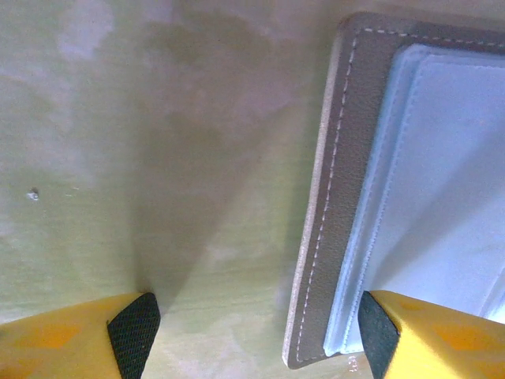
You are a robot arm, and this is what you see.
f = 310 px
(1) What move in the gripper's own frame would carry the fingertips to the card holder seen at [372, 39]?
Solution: right 2.6 cm / up 6.8 cm / forward 0.9 cm
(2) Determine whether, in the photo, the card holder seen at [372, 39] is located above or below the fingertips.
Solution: above
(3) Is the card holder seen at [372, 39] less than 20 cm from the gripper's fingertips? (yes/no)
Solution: yes
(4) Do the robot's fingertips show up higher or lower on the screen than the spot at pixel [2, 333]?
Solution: higher
